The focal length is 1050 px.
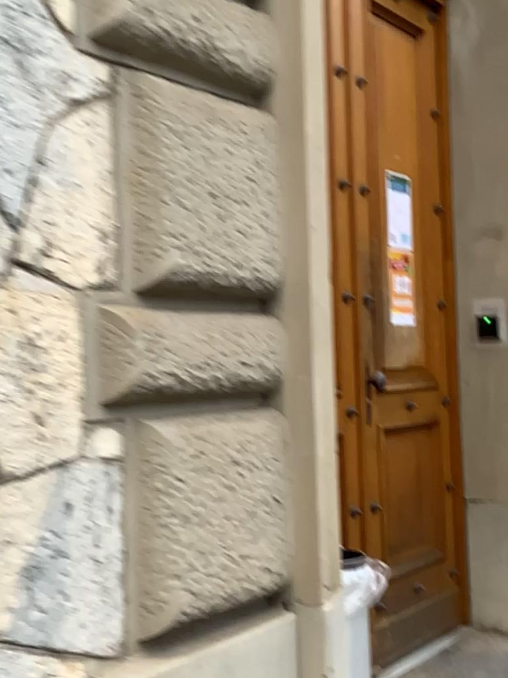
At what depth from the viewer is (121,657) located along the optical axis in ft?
7.29

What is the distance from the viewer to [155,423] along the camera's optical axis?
91.6 inches

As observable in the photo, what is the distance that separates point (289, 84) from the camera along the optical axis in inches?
109

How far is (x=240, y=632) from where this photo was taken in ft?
8.28

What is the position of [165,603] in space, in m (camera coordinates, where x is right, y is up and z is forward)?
(-0.19, -0.58, 2.32)

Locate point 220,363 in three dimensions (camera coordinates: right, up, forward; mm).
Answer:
(-80, -58, 2491)

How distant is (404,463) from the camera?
430 cm

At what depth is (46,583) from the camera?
6.85 feet

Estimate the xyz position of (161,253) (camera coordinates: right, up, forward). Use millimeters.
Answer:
(-208, 190, 2342)

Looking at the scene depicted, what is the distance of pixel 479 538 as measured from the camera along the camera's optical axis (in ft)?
14.5

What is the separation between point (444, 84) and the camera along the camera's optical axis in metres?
4.49

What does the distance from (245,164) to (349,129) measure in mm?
1351

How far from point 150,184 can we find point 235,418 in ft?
1.98

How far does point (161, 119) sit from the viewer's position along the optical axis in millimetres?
2348
